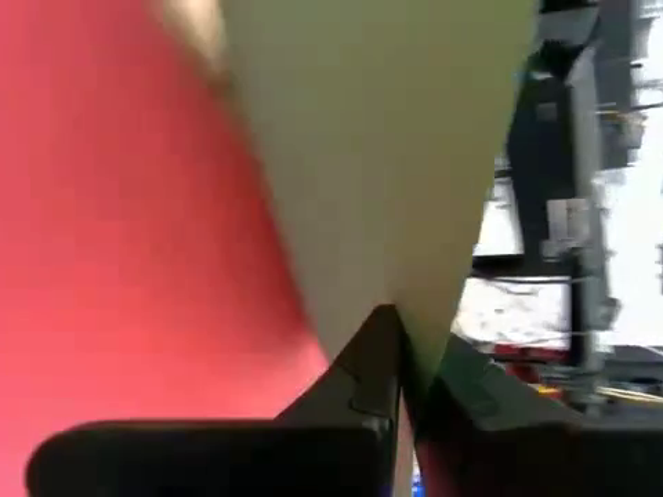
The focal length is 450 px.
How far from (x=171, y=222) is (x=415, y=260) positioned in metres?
0.154

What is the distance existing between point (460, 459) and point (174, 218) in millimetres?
188

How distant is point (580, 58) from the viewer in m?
0.237

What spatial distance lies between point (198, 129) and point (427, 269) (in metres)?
0.181

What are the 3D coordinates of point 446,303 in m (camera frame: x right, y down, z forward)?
(0.022, 0.010, 0.084)

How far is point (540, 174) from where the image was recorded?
95.6cm

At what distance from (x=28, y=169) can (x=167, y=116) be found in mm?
71

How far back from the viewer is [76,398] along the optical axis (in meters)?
0.173

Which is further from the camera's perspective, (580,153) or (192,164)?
(580,153)

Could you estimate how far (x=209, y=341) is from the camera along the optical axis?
0.763 feet

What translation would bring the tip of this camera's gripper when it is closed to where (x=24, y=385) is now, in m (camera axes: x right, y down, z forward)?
(-0.122, 0.028, 0.050)

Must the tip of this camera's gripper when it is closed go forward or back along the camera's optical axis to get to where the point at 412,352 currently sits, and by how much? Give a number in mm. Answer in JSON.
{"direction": "back", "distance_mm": 23}

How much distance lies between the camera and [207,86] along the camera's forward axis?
9.51 inches

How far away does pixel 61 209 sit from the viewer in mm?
172

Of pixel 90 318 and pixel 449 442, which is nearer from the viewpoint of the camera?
pixel 449 442

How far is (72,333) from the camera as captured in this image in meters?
0.173

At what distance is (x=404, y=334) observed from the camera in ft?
0.286

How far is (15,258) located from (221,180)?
109mm

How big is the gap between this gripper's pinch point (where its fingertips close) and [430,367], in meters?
0.033

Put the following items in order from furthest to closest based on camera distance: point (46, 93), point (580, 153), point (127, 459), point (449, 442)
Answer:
point (580, 153), point (46, 93), point (449, 442), point (127, 459)

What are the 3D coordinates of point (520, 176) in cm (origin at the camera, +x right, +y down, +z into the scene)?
(43.2, -16.6, 99.4)

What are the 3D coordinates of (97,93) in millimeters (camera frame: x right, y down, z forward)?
(-95, -63, 187)

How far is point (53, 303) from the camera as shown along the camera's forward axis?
0.168 metres

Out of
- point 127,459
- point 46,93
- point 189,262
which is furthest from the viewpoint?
point 189,262

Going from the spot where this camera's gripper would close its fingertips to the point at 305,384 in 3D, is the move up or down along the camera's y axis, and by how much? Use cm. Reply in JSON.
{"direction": "down", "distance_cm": 7.4}

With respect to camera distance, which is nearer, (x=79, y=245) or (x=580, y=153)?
(x=79, y=245)

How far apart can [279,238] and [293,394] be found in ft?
0.335
